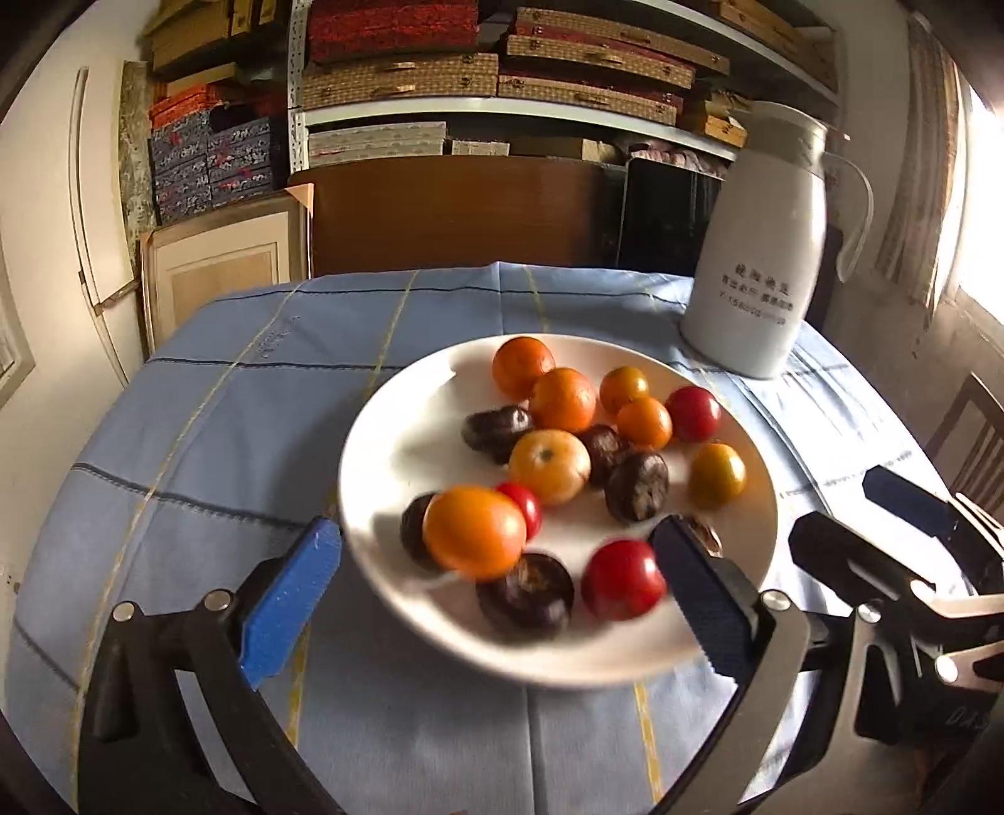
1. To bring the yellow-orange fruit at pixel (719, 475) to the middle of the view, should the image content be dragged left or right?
Left
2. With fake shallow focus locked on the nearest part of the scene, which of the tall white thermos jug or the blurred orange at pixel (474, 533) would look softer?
The tall white thermos jug
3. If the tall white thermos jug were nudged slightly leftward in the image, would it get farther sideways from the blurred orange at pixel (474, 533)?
No
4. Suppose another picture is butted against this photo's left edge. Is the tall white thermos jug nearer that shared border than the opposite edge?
No
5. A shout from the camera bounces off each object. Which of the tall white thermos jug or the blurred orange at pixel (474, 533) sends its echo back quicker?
The blurred orange
